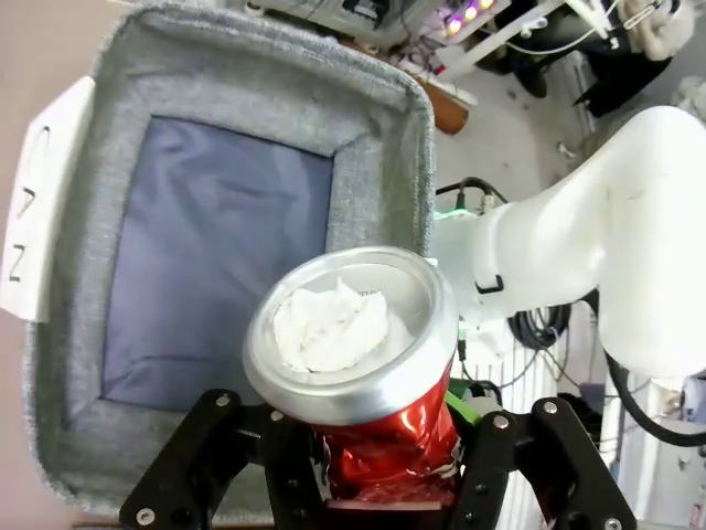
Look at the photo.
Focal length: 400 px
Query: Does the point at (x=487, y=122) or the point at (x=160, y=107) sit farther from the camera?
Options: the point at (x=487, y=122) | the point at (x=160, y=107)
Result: the point at (x=487, y=122)
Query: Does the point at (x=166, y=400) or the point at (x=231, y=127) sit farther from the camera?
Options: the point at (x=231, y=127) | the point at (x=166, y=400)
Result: the point at (x=231, y=127)
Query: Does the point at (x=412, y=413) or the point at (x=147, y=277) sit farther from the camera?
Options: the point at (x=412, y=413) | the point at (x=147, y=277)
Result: the point at (x=147, y=277)
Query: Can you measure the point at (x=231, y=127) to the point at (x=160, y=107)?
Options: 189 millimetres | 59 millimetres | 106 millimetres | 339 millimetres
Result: 59 millimetres
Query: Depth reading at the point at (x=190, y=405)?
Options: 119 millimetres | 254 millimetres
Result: 254 millimetres
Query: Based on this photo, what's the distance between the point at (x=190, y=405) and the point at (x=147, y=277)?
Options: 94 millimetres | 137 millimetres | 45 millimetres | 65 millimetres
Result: 94 millimetres
